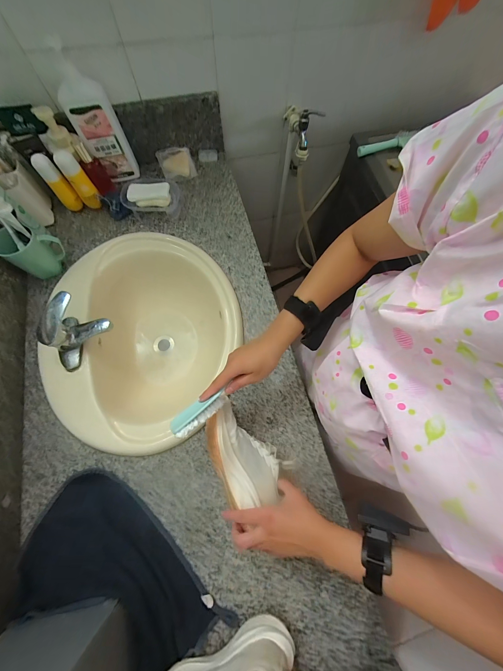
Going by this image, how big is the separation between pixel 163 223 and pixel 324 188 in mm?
715

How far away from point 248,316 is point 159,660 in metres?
0.611

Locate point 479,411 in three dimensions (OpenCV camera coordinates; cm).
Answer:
(18.9, 6.2, 21.1)

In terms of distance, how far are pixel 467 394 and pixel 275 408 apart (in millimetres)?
391

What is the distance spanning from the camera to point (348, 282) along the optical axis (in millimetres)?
419

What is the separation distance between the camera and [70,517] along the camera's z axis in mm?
506

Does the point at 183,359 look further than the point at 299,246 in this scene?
No

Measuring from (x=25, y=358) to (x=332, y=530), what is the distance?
69.7 cm

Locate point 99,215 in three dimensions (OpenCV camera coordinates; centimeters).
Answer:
(-41.3, -33.0, 71.5)

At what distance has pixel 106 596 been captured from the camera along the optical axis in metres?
0.459

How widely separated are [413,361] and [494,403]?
0.067 m

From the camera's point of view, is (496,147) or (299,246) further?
(299,246)

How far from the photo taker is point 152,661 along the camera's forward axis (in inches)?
17.15

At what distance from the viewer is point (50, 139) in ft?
1.967

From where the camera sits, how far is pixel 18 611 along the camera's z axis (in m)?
0.451

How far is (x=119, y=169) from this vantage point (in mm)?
703

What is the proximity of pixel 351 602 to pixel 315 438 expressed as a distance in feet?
0.880

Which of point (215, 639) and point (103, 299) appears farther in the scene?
point (103, 299)

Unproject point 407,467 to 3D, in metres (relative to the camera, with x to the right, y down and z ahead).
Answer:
(0.151, 0.126, 0.250)

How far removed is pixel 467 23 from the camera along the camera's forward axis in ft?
2.237

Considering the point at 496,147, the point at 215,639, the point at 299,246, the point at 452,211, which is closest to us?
the point at 496,147

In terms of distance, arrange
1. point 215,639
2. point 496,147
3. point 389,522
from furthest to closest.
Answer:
point 215,639, point 389,522, point 496,147

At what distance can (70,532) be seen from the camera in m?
0.498
